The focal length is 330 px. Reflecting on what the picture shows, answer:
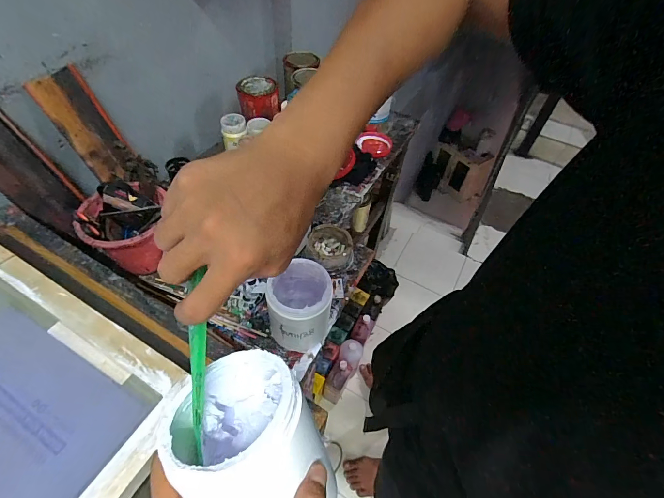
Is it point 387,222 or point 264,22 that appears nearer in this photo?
point 264,22

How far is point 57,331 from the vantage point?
16.40 inches

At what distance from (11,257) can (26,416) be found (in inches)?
7.98

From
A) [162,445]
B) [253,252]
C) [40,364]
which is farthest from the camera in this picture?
[40,364]

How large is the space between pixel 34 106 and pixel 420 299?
4.640ft

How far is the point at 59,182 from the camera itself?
62.4 centimetres

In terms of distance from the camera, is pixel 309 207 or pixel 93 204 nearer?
pixel 309 207

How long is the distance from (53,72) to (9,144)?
0.500 feet

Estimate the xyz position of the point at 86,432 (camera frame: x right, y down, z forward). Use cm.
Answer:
(-26.1, 19.6, 35.4)

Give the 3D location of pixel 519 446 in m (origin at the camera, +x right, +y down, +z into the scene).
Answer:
(0.181, 0.190, 0.321)

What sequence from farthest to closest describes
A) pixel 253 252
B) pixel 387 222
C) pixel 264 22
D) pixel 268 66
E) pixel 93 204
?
pixel 387 222 > pixel 268 66 > pixel 264 22 > pixel 93 204 > pixel 253 252

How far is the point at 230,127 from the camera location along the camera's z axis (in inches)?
33.22

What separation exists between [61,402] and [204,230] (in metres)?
0.34

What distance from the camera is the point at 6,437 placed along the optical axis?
1.122 feet

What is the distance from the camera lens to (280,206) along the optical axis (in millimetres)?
207

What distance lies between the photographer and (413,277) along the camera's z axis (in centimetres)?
162.1

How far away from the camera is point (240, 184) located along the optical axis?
0.655 feet

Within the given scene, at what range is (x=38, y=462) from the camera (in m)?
0.33

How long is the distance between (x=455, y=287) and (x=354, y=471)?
91.0 centimetres

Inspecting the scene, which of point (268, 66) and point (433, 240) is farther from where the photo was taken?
point (433, 240)

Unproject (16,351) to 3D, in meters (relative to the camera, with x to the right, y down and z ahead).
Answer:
(-0.374, 0.121, 0.395)

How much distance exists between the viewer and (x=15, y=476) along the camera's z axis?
32.4 centimetres

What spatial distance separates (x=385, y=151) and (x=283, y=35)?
50.9 centimetres
